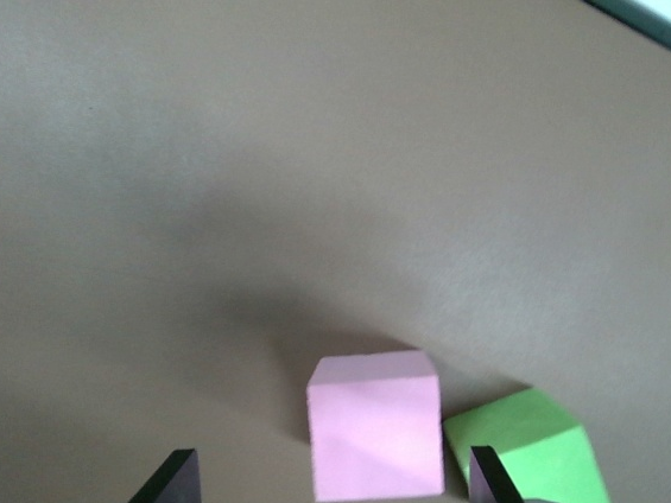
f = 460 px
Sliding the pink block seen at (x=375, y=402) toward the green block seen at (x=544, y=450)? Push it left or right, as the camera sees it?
right
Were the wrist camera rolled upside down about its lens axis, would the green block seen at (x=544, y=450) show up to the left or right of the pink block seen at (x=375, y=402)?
left
